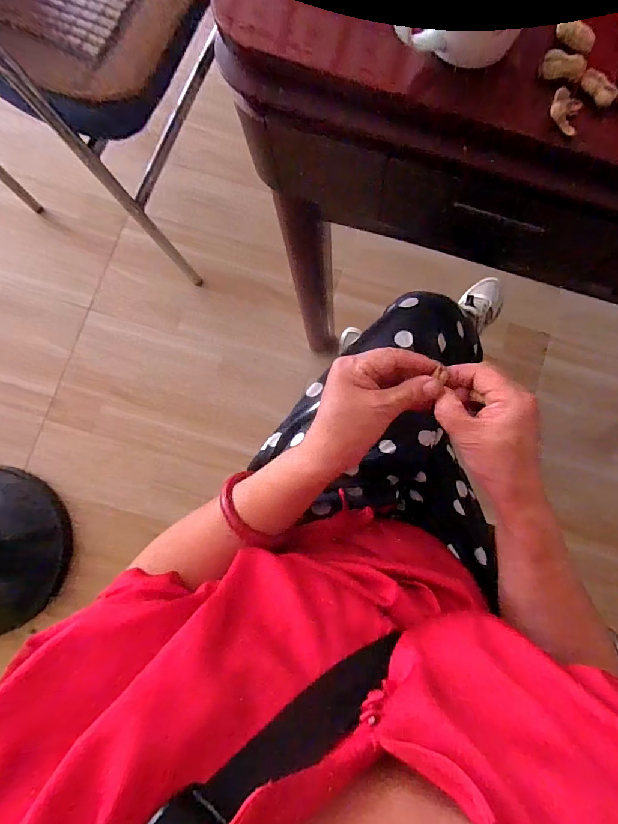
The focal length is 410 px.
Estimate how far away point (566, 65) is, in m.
0.289
